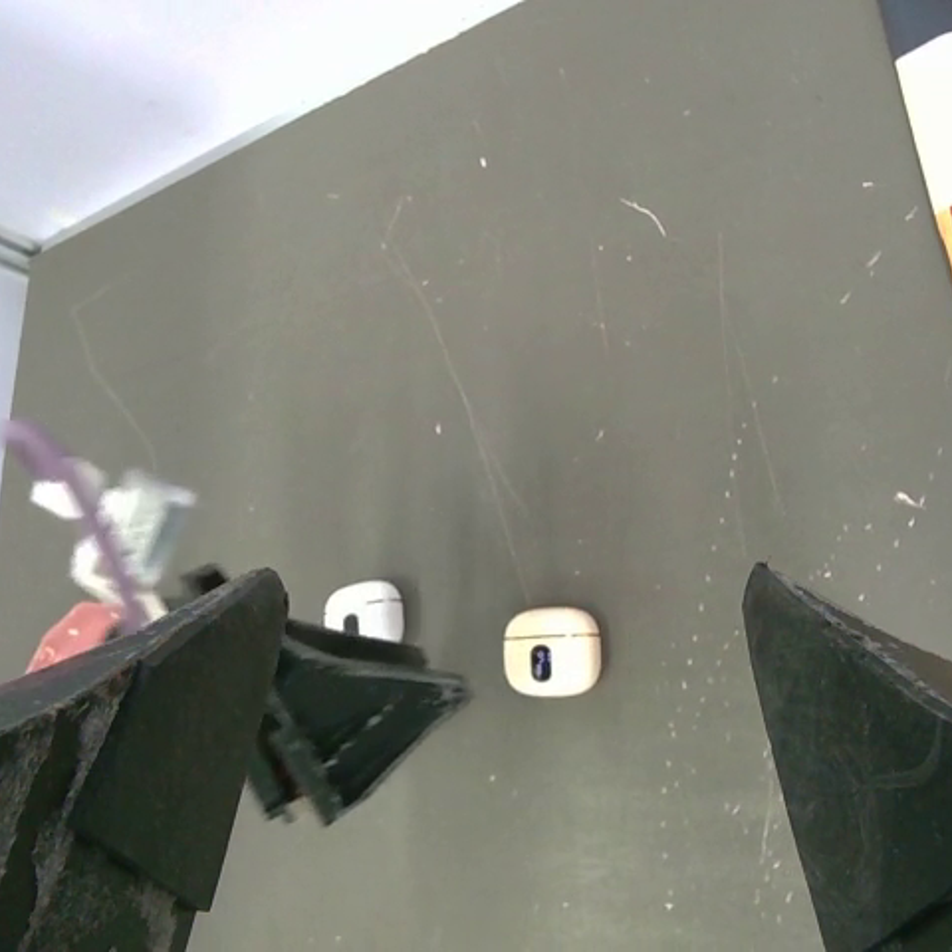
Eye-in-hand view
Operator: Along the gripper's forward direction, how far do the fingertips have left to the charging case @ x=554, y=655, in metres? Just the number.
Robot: 0.107
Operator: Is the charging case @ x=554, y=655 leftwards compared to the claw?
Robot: no
